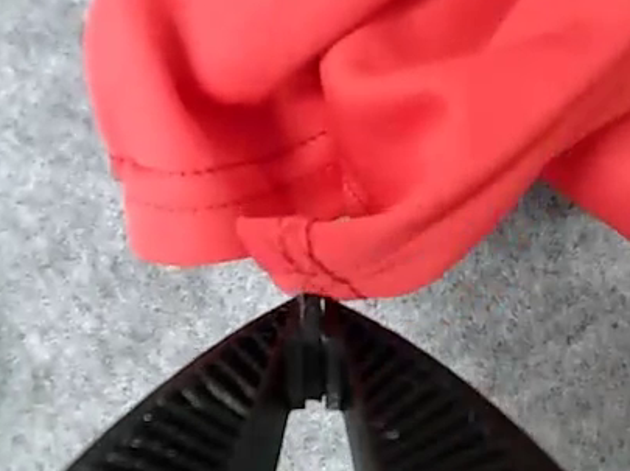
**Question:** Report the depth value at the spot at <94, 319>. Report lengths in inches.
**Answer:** ~6.4 inches

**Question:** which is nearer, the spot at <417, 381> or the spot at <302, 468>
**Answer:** the spot at <417, 381>

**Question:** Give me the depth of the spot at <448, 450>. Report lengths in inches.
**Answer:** ~3.6 inches

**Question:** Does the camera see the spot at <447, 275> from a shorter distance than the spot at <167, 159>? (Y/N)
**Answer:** N

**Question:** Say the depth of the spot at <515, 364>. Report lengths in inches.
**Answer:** ~6.0 inches

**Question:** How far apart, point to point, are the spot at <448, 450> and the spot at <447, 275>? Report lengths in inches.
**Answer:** ~2.5 inches

